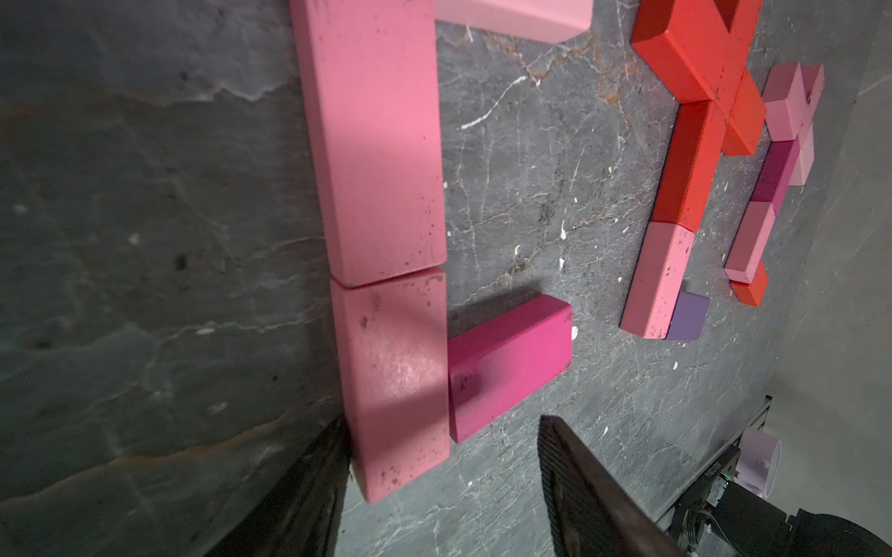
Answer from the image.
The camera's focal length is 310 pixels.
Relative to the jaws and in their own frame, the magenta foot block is 2.1 cm right, 1.1 cm up and 2.1 cm forward.
